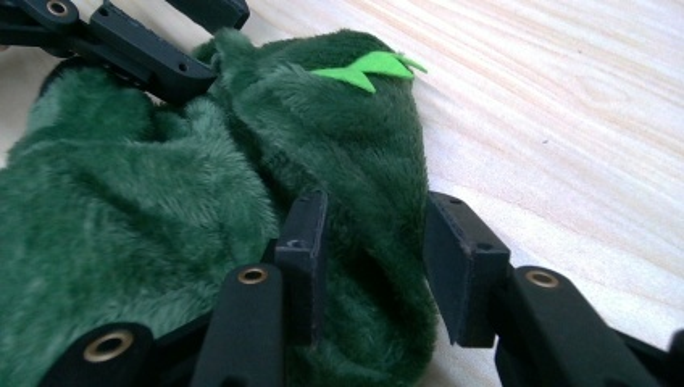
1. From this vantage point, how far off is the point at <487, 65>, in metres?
From the lens, the point at <487, 65> is about 0.156 m away.
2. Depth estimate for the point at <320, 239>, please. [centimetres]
From the lens, the point at <320, 239> is about 6.9 cm away.
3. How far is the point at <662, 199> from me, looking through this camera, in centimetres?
From the lens, the point at <662, 199> is about 12.4 cm away.
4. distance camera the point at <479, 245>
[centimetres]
The range from the camera to the point at <479, 245> is 6.9 cm.
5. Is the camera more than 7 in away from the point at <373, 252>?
no
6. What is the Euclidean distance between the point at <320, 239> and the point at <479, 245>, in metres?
From the point at <320, 239> to the point at <479, 245> it is 0.031 m.
